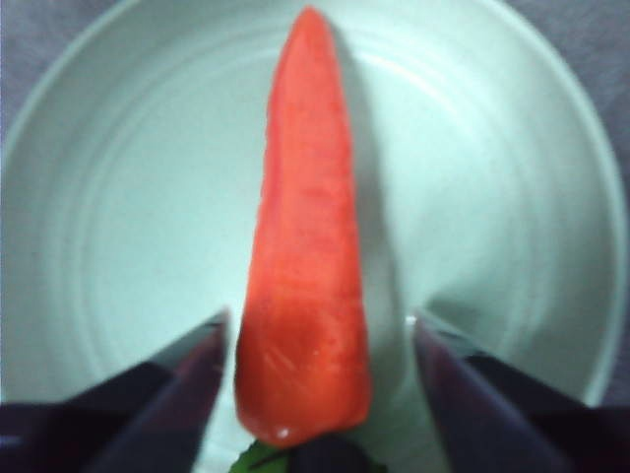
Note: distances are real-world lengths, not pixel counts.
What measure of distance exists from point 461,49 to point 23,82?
17.5 cm

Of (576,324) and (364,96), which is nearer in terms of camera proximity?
(576,324)

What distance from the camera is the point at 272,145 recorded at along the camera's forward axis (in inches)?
5.41

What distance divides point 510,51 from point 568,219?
0.189ft

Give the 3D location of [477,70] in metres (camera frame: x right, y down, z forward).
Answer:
(0.052, -0.055, 0.149)

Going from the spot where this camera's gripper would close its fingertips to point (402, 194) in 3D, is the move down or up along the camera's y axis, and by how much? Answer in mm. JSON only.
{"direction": "up", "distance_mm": 40}

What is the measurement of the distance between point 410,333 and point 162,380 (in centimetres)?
8.3

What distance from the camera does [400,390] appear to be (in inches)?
5.58

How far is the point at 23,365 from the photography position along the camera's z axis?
145 mm

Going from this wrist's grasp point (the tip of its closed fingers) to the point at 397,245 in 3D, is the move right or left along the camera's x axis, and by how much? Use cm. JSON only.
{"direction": "right", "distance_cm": 2.5}

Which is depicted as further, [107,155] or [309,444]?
[107,155]

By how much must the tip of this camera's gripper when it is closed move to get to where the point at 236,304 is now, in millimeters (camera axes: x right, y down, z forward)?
(-30, -2, 22)

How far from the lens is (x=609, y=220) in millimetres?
136

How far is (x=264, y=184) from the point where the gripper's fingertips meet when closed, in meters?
0.045

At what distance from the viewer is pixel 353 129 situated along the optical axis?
159 millimetres

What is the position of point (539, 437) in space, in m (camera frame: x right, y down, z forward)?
(0.034, 0.032, 0.070)

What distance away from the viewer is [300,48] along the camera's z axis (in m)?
0.143

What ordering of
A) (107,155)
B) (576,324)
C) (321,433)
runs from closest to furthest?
(321,433) < (576,324) < (107,155)

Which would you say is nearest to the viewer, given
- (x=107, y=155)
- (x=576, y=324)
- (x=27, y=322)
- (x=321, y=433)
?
(x=321, y=433)

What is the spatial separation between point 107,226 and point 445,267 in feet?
0.408

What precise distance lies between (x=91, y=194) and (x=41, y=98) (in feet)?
0.126

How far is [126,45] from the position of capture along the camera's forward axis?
0.557ft

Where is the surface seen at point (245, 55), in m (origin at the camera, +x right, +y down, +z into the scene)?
(-0.029, -0.068, 0.169)

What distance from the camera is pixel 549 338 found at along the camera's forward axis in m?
0.133

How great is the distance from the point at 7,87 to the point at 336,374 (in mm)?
183

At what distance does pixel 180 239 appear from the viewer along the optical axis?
0.163m
